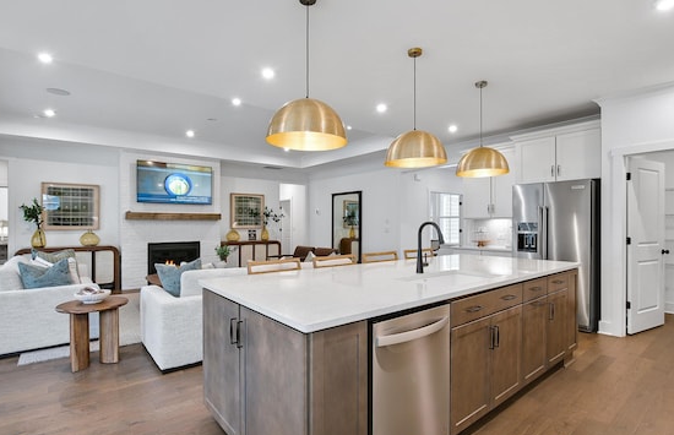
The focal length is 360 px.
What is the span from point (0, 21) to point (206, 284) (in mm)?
2338

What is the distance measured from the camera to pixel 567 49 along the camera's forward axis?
294 cm

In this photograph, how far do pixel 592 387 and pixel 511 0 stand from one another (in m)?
2.85

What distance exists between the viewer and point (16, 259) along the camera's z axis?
4.69m

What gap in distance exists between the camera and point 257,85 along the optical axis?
3.70 m

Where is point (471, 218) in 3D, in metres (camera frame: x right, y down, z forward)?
(2.28, 0.02, 6.12)

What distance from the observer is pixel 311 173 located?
9717mm

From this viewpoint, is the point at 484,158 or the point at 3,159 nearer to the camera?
the point at 484,158

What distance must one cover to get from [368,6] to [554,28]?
1419 mm

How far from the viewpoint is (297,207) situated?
1080 cm

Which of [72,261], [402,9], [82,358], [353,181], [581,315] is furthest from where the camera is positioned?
[353,181]

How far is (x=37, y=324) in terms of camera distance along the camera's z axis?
11.6ft

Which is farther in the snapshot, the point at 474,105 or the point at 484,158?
the point at 474,105

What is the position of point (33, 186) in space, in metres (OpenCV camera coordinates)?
(-5.31, -0.54, 6.42)

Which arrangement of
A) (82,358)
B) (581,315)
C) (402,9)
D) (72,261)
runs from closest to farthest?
(402,9), (82,358), (581,315), (72,261)

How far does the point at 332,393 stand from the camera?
1.46m

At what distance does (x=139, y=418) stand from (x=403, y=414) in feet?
5.75

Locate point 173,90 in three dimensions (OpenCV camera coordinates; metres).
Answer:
(-2.00, -1.56, 4.45)

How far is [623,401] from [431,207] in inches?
203

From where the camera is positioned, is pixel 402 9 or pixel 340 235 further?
pixel 340 235

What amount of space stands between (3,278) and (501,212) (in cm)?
619

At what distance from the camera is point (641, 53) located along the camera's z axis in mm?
2984

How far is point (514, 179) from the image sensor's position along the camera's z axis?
5317mm
